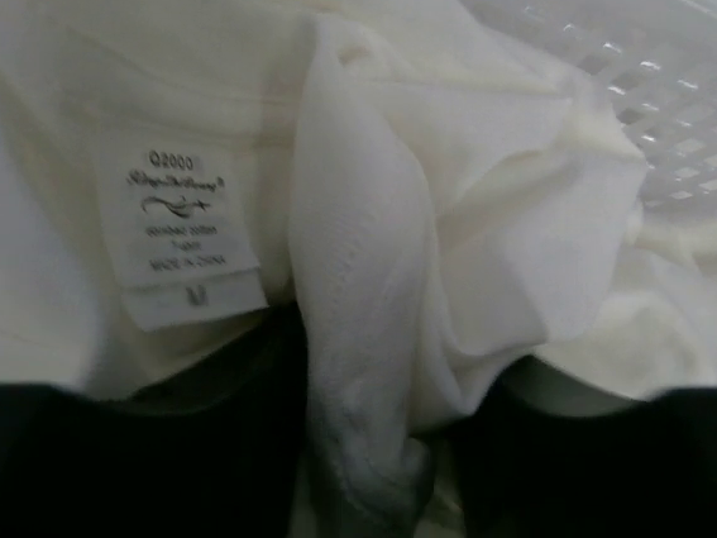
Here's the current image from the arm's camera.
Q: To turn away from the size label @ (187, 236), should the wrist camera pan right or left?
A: right
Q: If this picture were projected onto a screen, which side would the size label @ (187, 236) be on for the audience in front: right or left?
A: left
